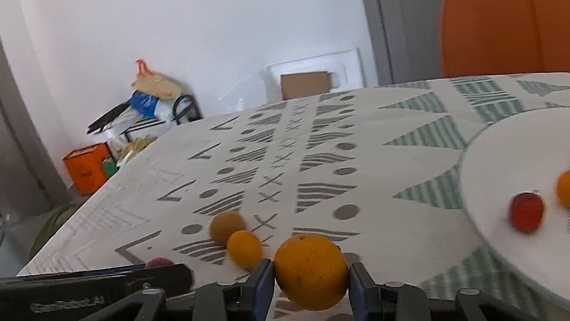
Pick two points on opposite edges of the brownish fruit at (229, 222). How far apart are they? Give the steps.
True size ≈ 2.7 cm
Edge pixels: (212, 239), (239, 214)
Size in the image = √((239 - 212)² + (239 - 214)²) = 37 px
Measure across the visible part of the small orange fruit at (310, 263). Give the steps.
True size ≈ 2.9 cm
Edge pixels: (308, 234), (314, 310)
Size in the image = √((314 - 308)² + (310 - 234)²) = 76 px
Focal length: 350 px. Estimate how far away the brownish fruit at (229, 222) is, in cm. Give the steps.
Depth = focal length × true size / size in the image = 350 × 2.7 / 37 = 25.5 cm
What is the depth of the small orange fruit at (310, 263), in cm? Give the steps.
Depth = focal length × true size / size in the image = 350 × 2.9 / 76 = 13.4 cm
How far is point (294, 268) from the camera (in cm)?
12.3
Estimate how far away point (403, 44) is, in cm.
148.6
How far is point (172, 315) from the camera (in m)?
0.085
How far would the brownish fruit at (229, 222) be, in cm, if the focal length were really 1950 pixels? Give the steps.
Depth = focal length × true size / size in the image = 1950 × 2.7 / 37 = 142.3 cm
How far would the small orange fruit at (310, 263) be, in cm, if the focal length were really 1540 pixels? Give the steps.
Depth = focal length × true size / size in the image = 1540 × 2.9 / 76 = 58.8 cm
